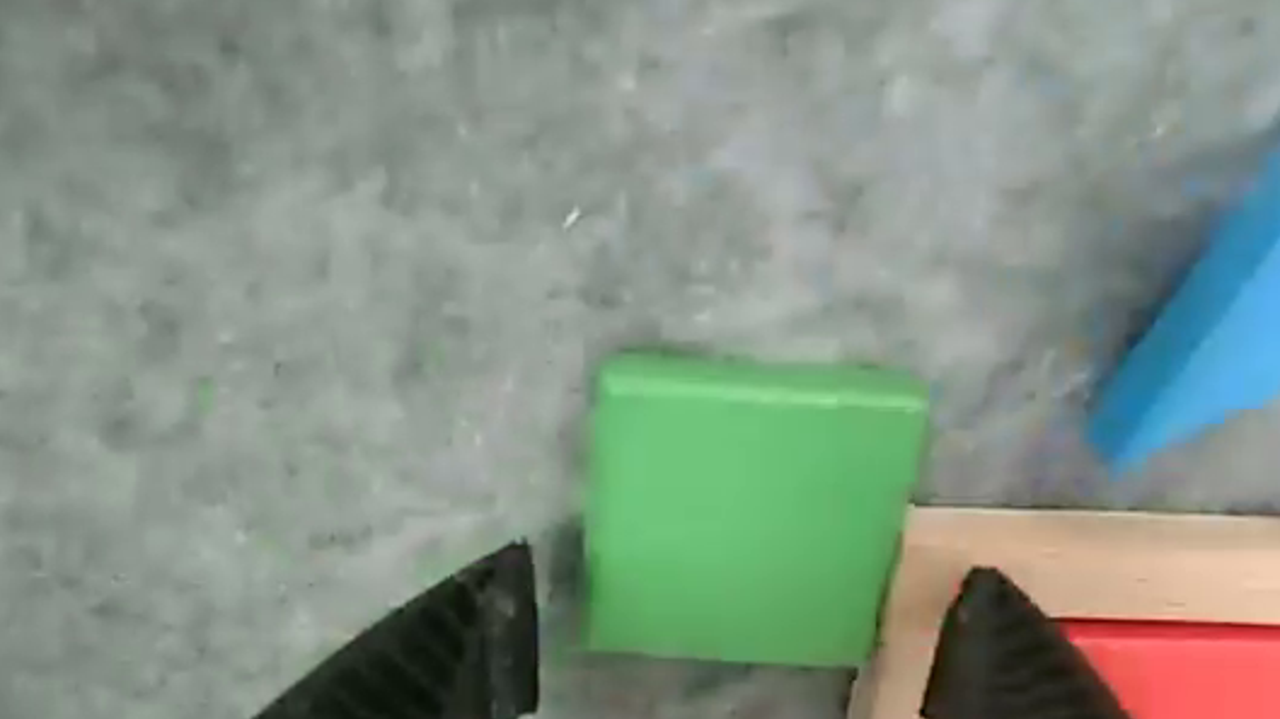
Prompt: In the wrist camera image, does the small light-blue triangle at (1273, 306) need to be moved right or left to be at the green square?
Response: left

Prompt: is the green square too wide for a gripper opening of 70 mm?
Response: nope

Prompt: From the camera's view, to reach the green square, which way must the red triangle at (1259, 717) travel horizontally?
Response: left

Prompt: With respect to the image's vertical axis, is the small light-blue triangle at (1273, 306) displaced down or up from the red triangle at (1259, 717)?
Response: up

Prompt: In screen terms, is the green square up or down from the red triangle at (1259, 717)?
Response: up

